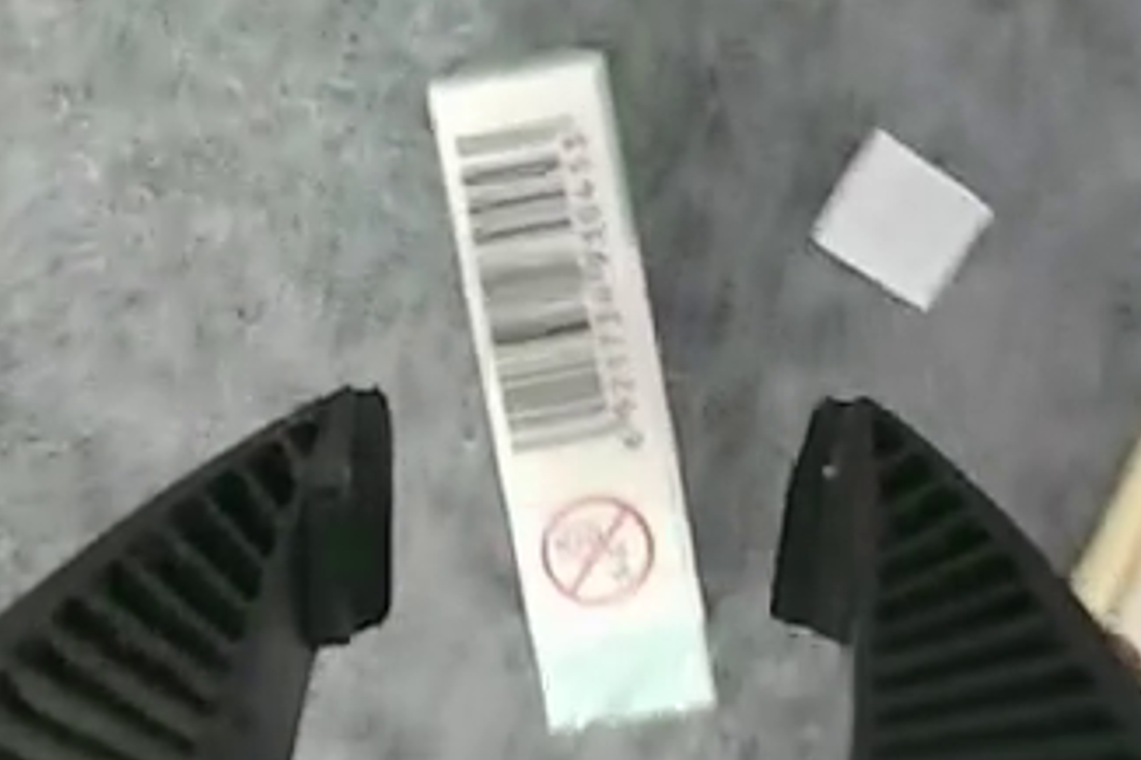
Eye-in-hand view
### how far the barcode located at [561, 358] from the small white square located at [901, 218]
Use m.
0.037 m

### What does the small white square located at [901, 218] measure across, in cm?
1.4 cm

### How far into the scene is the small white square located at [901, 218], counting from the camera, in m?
0.152 m

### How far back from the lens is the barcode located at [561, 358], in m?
0.139 m

